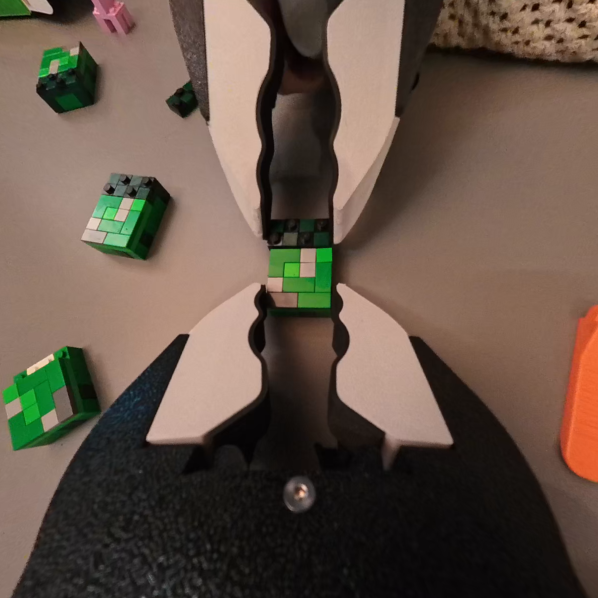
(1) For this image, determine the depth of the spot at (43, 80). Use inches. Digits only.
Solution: 8.3
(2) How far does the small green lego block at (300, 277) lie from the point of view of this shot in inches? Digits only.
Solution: 5.3
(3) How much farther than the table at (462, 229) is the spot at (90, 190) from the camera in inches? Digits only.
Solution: 1.7
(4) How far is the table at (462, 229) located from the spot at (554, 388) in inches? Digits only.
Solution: 3.4
